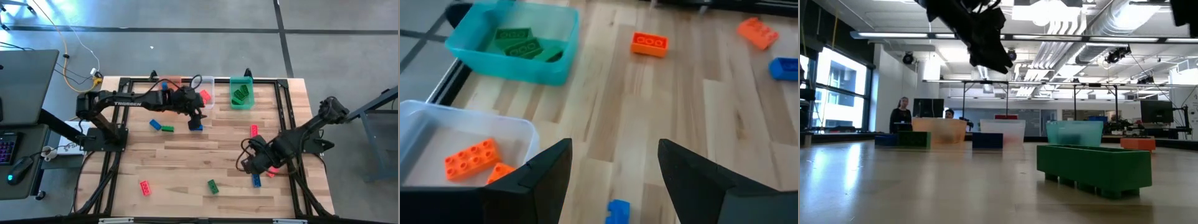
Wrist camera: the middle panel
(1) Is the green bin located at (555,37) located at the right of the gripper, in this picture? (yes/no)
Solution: no
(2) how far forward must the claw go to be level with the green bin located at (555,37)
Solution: 32.3cm
